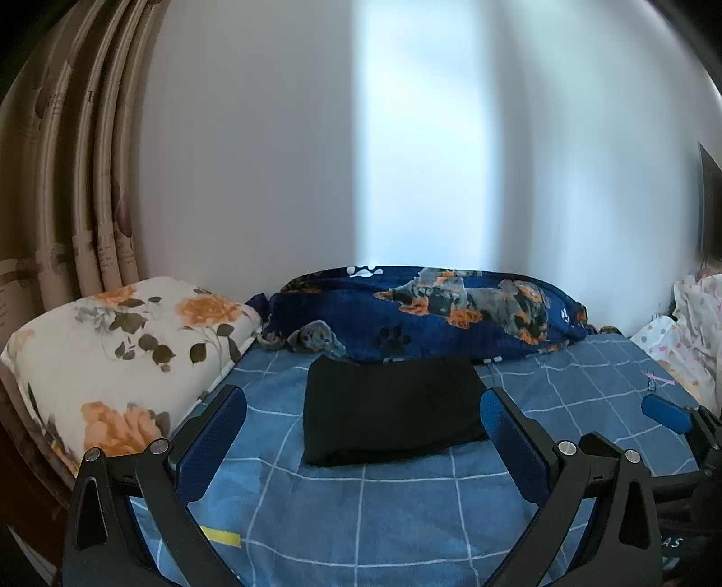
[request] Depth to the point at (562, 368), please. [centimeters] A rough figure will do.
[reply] About 50cm
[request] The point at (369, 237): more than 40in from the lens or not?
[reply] No
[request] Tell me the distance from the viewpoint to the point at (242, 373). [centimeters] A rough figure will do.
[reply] About 54cm
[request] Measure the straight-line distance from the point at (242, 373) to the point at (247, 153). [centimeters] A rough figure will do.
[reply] About 56cm
